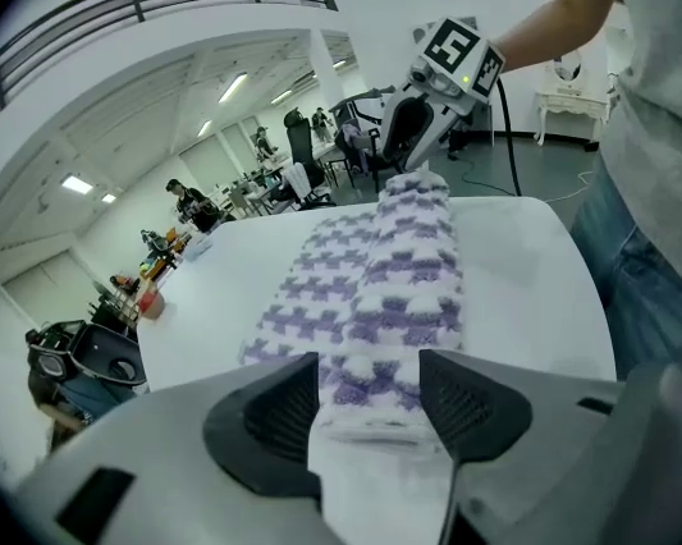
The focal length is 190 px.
the point at <499, 140> camera depth - 80.0 in
closer one (the point at <370, 137>, the point at <288, 287>) - the point at <288, 287>
camera-to-point at <326, 246> distance - 13.9 in
measured depth of the point at <461, 206> - 11.1 in
viewer distance to the point at <238, 330> - 12.0 in
the point at <195, 305> distance to camera - 17.4 in
